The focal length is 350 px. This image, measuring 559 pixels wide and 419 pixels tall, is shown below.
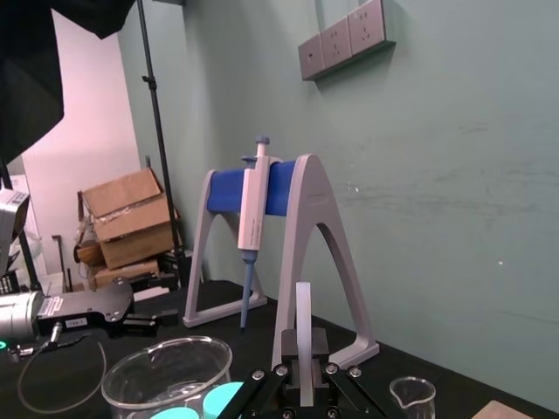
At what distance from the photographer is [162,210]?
1.80 m

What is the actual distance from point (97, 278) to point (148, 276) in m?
1.42

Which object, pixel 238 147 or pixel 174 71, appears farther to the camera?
pixel 174 71

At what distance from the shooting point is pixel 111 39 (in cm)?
240.3

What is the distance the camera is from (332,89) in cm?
84.2

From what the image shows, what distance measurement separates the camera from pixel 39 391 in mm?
461

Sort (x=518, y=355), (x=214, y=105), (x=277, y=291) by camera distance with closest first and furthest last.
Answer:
(x=518, y=355) → (x=277, y=291) → (x=214, y=105)

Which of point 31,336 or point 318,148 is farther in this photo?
point 318,148

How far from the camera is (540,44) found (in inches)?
19.69

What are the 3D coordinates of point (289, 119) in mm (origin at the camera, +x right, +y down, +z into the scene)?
(19, -277, 994)

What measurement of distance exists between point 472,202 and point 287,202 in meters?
0.39

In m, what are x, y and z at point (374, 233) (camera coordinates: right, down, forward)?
(0.215, 0.044, 0.810)

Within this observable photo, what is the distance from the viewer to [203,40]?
4.428ft

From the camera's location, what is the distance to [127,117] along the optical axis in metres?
2.48

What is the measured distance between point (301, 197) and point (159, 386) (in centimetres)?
22.8

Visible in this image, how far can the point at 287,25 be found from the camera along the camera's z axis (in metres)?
0.93

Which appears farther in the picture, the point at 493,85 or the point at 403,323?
the point at 403,323

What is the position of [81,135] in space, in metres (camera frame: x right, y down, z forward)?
(-1.383, -0.546, 2.345)

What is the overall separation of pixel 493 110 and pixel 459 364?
1.608ft

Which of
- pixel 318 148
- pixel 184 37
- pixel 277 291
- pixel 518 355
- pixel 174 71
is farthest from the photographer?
pixel 174 71

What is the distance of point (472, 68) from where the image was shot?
1.897ft

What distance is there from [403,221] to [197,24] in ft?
3.83

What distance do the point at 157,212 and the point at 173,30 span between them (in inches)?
34.50
